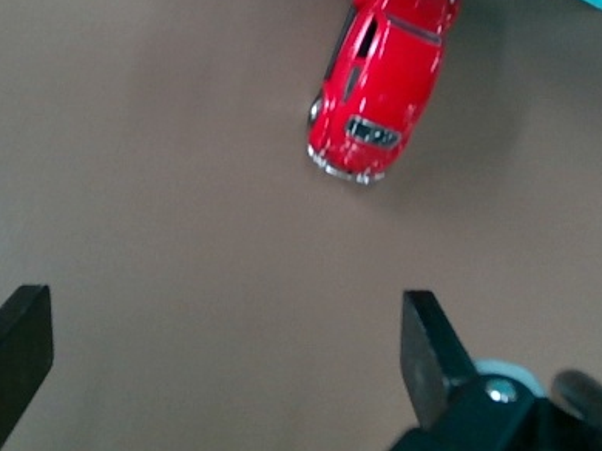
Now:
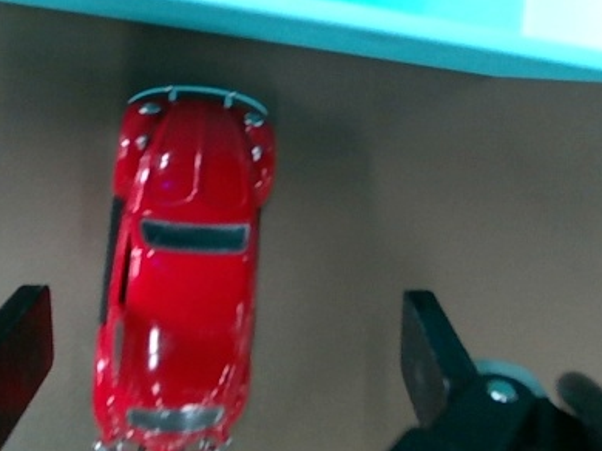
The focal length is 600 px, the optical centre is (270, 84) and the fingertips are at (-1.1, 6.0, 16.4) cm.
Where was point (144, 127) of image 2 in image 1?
out of view
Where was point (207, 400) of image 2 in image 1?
[397, 127]
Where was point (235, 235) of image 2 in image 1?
[434, 38]
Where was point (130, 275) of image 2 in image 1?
[367, 39]
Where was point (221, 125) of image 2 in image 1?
out of view
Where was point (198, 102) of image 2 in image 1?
out of view
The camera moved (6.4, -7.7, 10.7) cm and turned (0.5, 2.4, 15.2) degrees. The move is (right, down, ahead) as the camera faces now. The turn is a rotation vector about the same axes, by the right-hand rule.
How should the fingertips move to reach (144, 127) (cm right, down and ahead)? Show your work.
Match in image 1: out of view, so can't triangulate
Depth: about 17.7 cm
Right of the camera = (x - centre x) * depth / focal length = (144 - 270) * 17.7 / 600 = -3.7 cm
Down from the camera = (y - centre y) * depth / focal length = (127 - 84) * 17.7 / 600 = 1.3 cm
Offset = (right, down, depth) - fingertips = (-3.7, 1.3, 17.7) - (-1.1, 6.0, 16.4) = (-2.6, -4.7, 1.3) cm
Between the fingers? no
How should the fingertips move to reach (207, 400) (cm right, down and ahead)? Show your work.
Match in image 1: (397, 127)
Lens distortion: small
Corrected for the turn = (397, 127) rotated by (-0.5, -2.4, -15.2) degrees = (379, 101)
Disparity in y = 101 - 400 = -299 px
Pixels from centre = 101 - 84 = 17 px
Depth = (focal length * move down - pixels from centre * move ahead) / disparity = (600 * (-7.7) - 17 * 10.7) / (-299) = (-4620 - 181.9) / (-299) = -4801.9 / (-299) = 16.1 cm
Right of the camera = (x - centre x) * depth / focal length = (207 - 270) * 16.1 / 600 = -1.7 cm
Down from the camera = (y - centre y) * depth / focal length = (400 - 84) * 16.1 / 600 = 8.5 cm
Offset = (right, down, depth) - fingertips = (-1.7, 8.5, 16.1) - (-1.1, 6.0, 16.4) = (-0.6, 2.5, -0.3) cm
Between the fingers? no
